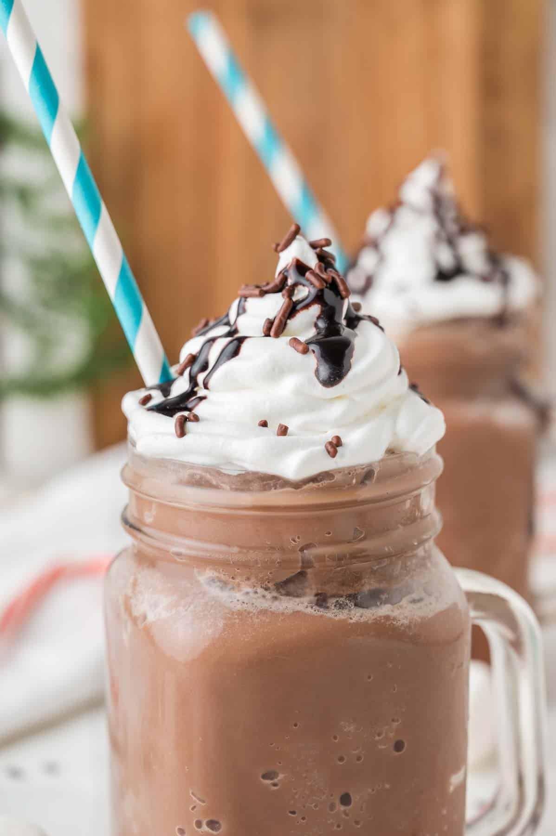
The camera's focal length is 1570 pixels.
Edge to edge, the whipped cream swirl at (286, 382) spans 59 mm.
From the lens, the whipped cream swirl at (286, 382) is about 329 mm away.
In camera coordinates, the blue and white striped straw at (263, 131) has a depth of 482 mm.
